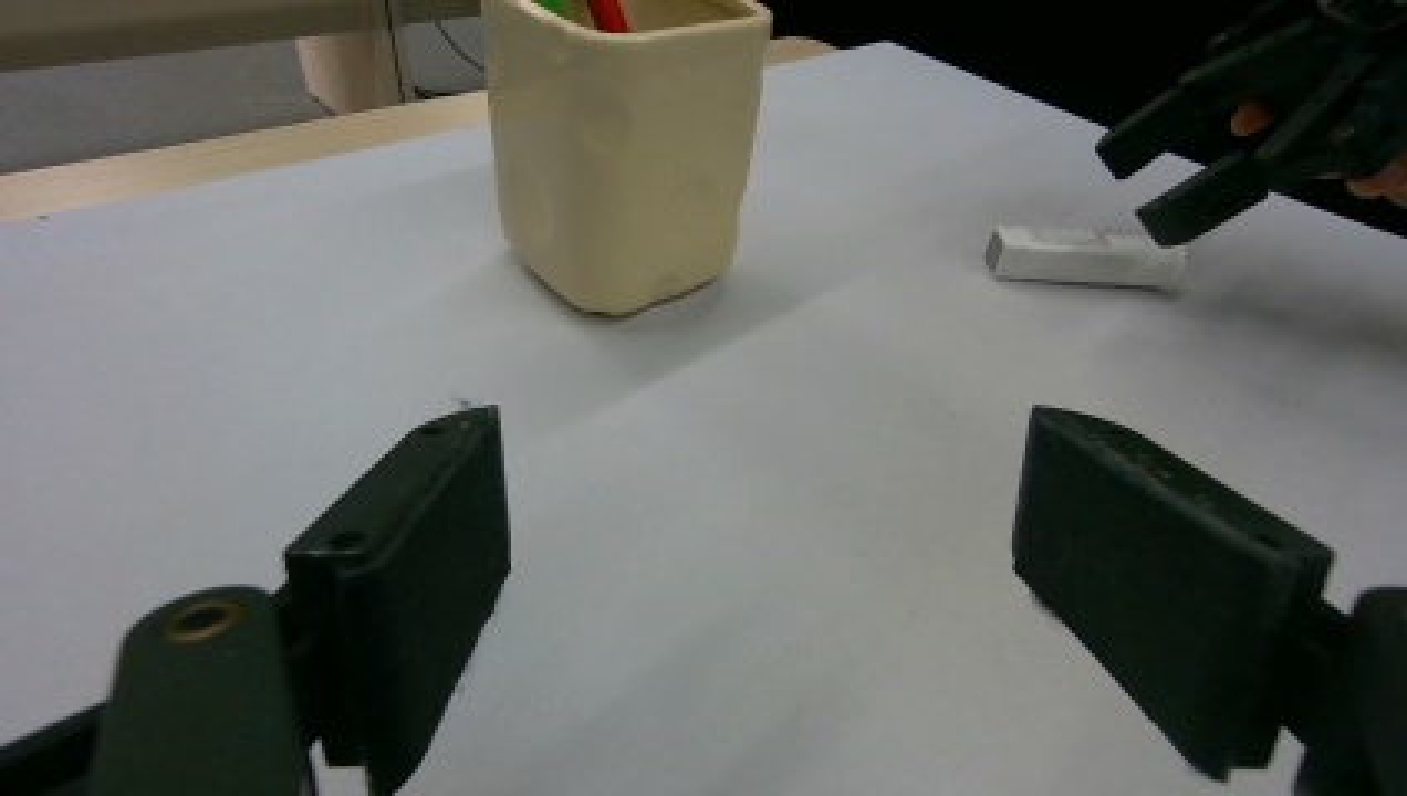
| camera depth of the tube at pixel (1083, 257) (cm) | 34.1 |
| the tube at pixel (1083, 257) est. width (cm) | 2.6 |
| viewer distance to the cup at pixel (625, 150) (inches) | 9.3 |
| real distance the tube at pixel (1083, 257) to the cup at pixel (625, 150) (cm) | 23.2 |
